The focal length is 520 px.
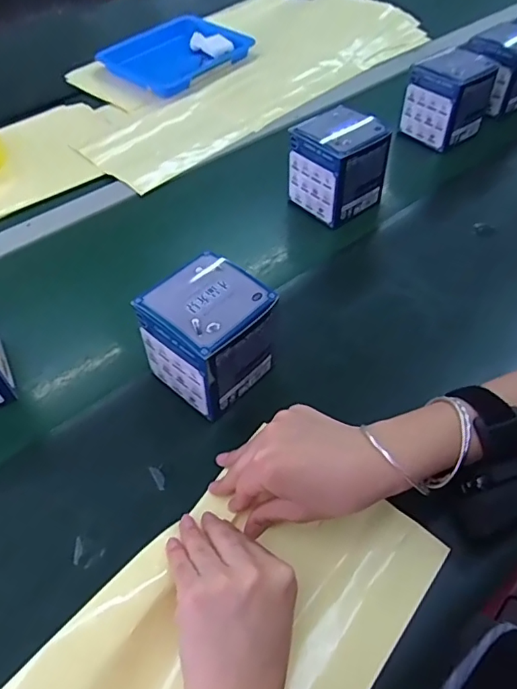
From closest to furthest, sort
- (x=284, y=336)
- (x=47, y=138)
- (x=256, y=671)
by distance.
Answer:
(x=256, y=671) → (x=284, y=336) → (x=47, y=138)

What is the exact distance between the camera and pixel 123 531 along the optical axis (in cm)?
37.4

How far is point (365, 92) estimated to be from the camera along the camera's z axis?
0.834 m

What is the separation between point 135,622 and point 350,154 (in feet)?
1.493

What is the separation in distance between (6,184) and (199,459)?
0.496 m

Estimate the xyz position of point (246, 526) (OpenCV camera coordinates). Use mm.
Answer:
(-9, 129, 366)

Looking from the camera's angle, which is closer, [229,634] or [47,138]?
[229,634]

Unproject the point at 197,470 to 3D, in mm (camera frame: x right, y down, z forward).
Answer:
(-47, 98, 400)

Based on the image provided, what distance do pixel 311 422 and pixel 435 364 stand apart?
192 millimetres

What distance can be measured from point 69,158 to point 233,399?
18.08 inches

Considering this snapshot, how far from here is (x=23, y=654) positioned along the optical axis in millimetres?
325

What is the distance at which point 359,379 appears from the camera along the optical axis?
485 millimetres

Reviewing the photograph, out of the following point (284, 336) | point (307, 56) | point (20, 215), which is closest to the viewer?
point (284, 336)

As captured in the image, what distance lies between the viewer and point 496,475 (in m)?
0.351

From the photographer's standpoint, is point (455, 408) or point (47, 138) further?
point (47, 138)

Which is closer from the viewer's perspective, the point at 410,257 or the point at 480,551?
the point at 480,551

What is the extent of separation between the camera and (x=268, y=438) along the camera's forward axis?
32.9 cm

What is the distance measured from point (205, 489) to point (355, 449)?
0.413 ft

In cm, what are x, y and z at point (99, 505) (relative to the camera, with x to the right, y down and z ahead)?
(-12.0, 12.1, 38.9)

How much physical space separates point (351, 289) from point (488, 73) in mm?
374

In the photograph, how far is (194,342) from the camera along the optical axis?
36.7cm

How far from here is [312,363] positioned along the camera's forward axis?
49.3 centimetres

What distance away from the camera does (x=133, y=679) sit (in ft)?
1.013
